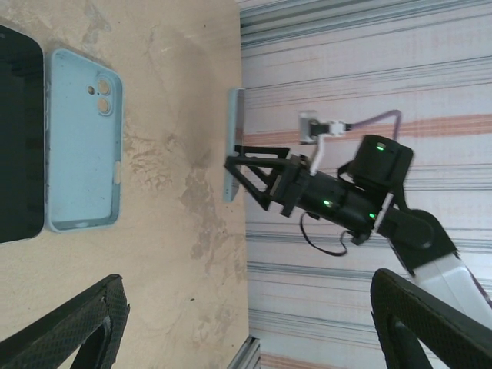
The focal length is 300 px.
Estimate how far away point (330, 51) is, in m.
0.625
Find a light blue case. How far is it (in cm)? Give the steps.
Position in the image: (84, 130)
Endpoints: (84, 58), (84, 228)
Apparent span = 228 - 58 = 170 px
Actual span ≈ 15.2 cm
Distance = focal length · actual span / apparent span = 300 · 15.2 / 170 = 26.8 cm
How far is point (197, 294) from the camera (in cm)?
45.1
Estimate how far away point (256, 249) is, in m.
0.708
